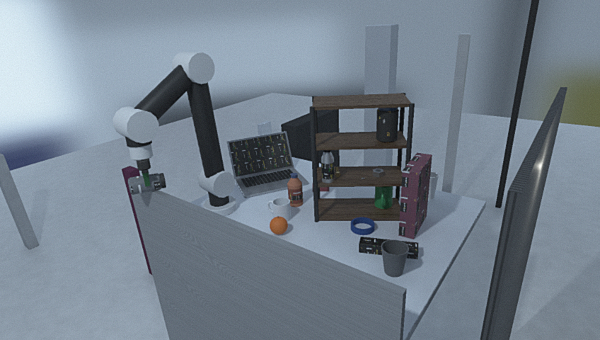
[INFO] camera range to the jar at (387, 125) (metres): 1.33
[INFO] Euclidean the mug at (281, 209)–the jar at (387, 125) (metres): 0.52
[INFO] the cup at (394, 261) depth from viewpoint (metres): 1.12
